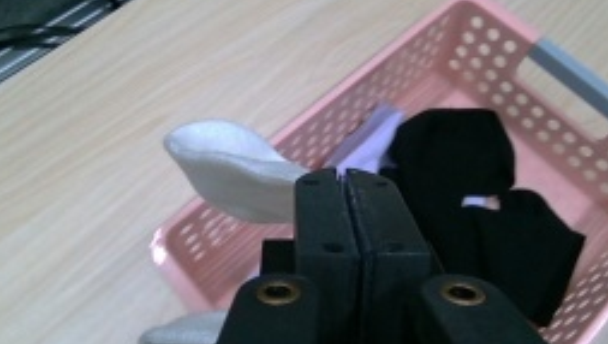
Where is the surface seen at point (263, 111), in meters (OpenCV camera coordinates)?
(-0.033, -0.048, 0.433)

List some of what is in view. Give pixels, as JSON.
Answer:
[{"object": "sock", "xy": [231, 167]}]

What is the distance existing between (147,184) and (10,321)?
5.25 inches

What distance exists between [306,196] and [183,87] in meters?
0.354

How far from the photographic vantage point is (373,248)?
8.4 centimetres

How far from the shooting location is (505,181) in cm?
40.1

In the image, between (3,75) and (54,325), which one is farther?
(3,75)

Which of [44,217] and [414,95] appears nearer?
[44,217]

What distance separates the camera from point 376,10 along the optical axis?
48.5 centimetres

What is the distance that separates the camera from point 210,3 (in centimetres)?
47.9

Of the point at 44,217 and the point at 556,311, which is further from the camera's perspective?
the point at 44,217

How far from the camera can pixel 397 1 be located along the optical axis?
0.492 metres

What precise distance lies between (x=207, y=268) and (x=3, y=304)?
5.63 inches

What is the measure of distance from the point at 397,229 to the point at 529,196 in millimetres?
343

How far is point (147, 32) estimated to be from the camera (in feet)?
1.518

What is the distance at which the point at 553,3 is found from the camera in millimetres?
502

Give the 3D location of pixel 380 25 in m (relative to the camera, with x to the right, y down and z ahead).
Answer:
(0.069, -0.130, 0.478)

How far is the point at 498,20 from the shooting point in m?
0.378
